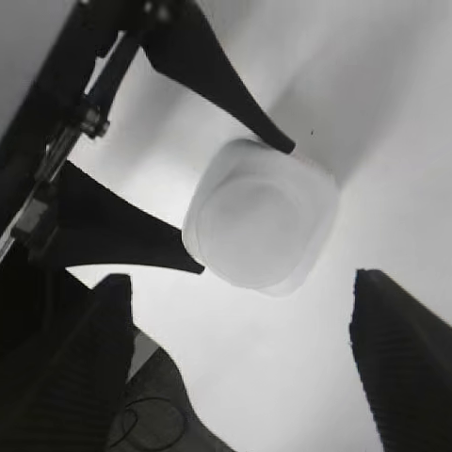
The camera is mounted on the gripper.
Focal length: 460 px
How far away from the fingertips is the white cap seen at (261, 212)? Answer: The fingertips are 5 cm from the white cap seen at (261, 212).
